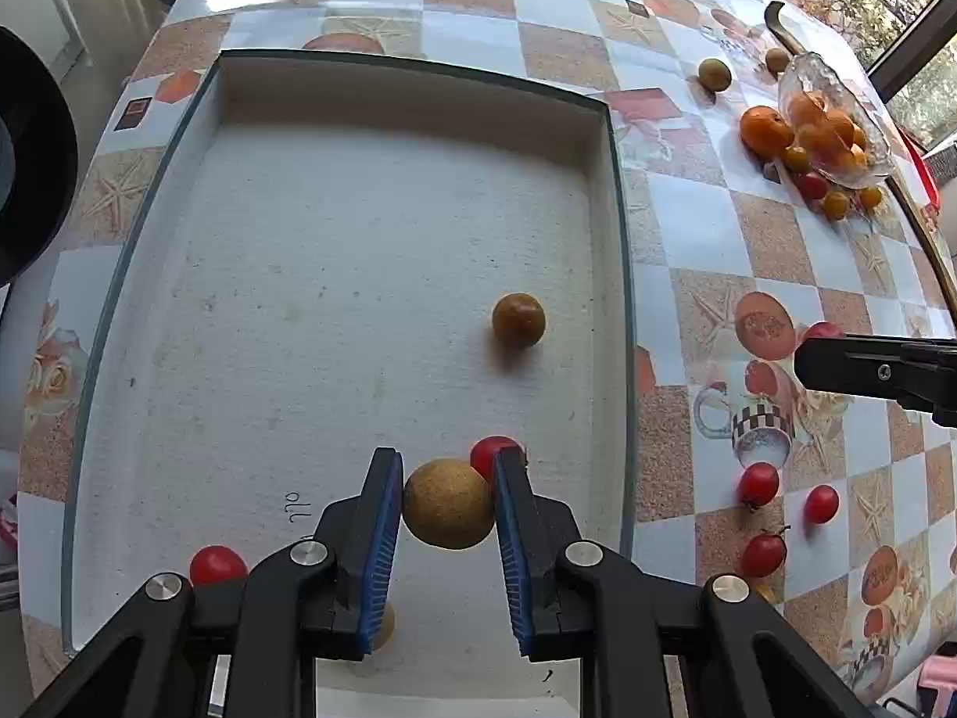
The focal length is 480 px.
Q: Any idea how wide the orange-brown fruit at pixel (519, 321) is? In m, please.
A: 0.02 meters
Q: Camera distance of the orange-brown fruit at pixel (519, 321)? In m, please.
A: 0.19 meters
Q: nearer the camera? the tan round longan at pixel (447, 503) or the white tray at pixel (256, 288)
A: the tan round longan
